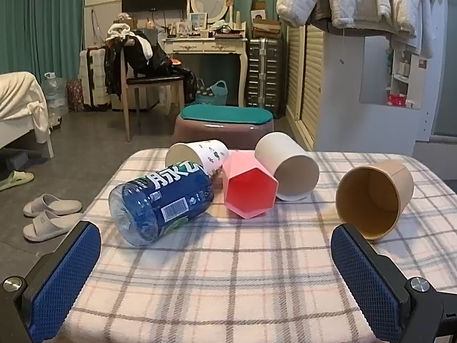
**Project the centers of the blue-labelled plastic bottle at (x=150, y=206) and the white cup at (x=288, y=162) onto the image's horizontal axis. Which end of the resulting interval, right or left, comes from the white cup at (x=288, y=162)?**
right

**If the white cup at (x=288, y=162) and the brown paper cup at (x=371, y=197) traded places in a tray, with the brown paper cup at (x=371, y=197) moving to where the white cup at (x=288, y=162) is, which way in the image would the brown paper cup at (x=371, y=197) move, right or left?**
left

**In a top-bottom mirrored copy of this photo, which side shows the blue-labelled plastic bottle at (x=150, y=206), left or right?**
left

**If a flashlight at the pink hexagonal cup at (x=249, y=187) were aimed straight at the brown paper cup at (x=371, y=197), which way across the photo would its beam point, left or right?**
right

